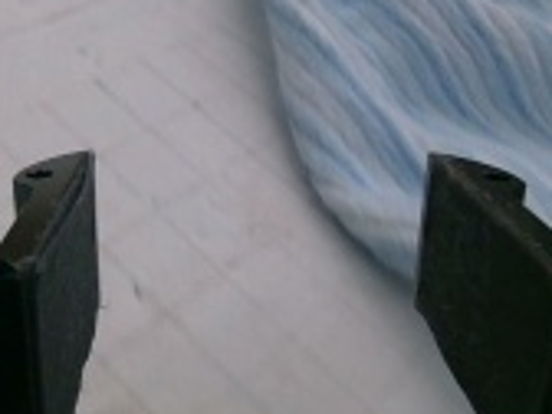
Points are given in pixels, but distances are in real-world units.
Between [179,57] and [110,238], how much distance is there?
3.20 inches

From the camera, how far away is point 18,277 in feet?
0.23

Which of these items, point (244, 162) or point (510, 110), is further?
point (510, 110)

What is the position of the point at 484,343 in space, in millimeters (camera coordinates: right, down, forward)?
(25, 17, 91)

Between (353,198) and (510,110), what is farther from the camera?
(510,110)

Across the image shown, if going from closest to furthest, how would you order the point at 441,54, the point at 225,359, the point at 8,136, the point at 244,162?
the point at 225,359, the point at 8,136, the point at 244,162, the point at 441,54

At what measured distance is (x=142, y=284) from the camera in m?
0.17

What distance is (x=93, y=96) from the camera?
20.8 cm

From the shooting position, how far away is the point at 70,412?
85 mm

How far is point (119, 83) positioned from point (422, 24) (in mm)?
109

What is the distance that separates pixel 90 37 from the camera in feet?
0.74

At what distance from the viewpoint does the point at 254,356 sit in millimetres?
167

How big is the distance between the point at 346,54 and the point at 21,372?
7.43 inches

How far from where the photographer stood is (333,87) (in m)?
0.23

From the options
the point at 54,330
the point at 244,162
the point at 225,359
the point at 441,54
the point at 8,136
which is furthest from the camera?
the point at 441,54

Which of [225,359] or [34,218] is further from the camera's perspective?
[225,359]

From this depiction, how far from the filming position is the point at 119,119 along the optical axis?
20.5 centimetres

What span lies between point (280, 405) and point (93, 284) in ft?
0.23

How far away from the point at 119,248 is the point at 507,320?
0.362 feet

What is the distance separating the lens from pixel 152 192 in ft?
0.62

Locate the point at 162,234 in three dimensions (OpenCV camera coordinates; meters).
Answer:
(-0.029, 0.007, 0.182)

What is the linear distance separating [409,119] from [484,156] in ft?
0.09

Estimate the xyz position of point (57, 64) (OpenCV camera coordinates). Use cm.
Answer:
(-6.8, -4.4, 21.2)
